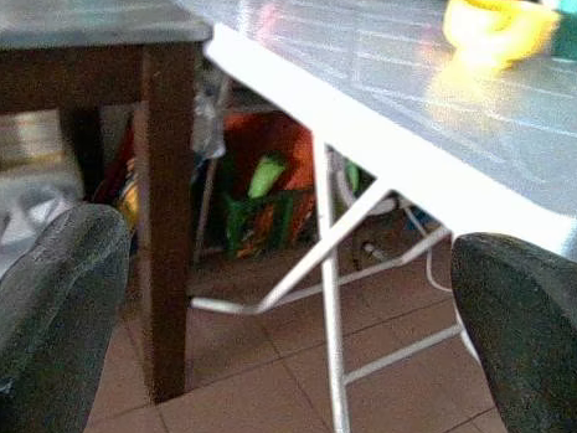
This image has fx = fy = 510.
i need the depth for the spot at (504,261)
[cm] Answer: 8.7 centimetres
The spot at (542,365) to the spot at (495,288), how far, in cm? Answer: 1.6 centimetres
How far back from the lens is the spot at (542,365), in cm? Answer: 7.5 centimetres
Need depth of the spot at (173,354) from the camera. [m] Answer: 0.883 metres
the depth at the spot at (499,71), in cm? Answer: 49.5 centimetres
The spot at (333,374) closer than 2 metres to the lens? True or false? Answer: True
